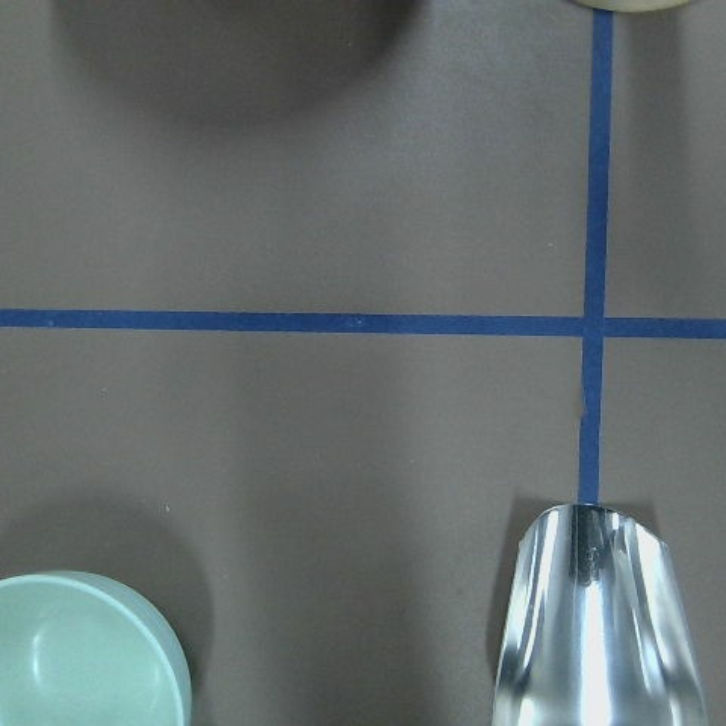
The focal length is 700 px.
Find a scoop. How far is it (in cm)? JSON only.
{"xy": [598, 654], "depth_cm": 33.1}
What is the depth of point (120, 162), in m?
0.377
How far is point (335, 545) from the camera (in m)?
0.369
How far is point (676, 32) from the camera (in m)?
0.347
